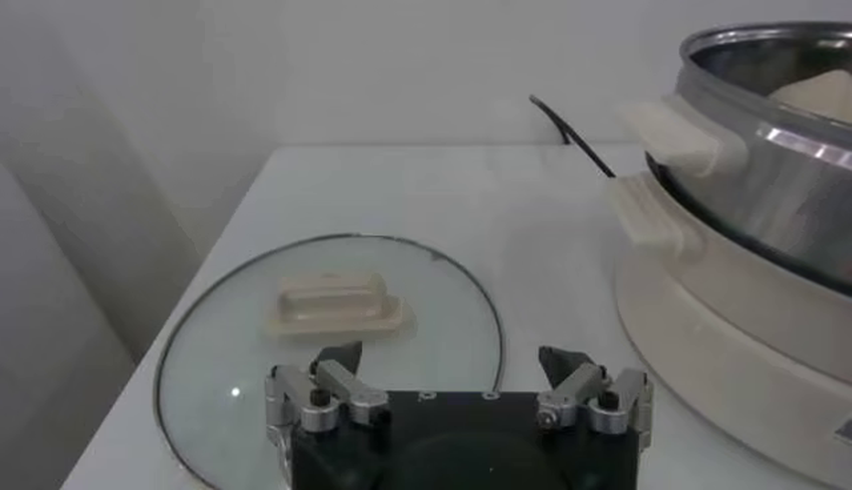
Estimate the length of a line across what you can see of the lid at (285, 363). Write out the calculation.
Physical size ≈ 28.0 cm
Opposite edges: (158, 422), (472, 278)
Apparent size = √((472 − 158)² + (422 − 278)²) = 345 px
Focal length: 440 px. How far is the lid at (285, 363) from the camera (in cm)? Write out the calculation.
Depth = focal length × physical size / apparent size = 440 × 28.0 / 345 = 35.7 cm
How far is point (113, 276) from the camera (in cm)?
79.6
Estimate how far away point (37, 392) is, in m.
0.561
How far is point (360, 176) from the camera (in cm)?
58.7
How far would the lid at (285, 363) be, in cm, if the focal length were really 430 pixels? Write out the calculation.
Depth = focal length × physical size / apparent size = 430 × 28.0 / 345 = 34.9 cm
